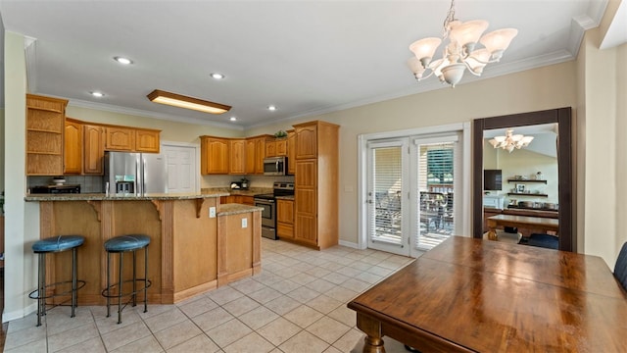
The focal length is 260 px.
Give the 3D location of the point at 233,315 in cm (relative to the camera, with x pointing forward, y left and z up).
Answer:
(255, 78, -136)

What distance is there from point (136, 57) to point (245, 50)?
1279mm

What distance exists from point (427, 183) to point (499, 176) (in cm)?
95

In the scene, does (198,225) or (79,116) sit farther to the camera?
(79,116)

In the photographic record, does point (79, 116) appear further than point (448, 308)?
Yes

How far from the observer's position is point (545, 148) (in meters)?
2.99

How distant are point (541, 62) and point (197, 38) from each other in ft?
12.3

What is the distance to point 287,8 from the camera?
82.5 inches

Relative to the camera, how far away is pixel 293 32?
2459 mm

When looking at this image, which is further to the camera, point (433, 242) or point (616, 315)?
point (433, 242)

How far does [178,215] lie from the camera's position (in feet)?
9.39

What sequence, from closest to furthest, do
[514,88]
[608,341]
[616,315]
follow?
[608,341] < [616,315] < [514,88]

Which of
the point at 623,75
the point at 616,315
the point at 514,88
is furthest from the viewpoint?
the point at 514,88

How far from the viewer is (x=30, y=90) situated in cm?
375

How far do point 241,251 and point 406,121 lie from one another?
3.12 meters

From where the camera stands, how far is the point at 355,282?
3.31 meters

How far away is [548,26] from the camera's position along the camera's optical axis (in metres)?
2.36

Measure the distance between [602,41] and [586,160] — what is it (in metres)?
0.98

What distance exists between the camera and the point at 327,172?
191 inches

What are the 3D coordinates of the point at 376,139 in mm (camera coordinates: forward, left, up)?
(4547, -1105, 642)

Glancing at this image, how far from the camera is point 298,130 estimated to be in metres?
5.04

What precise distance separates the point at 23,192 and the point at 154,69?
187cm

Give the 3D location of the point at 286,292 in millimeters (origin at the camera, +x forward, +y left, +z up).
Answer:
(3035, 314, -1355)
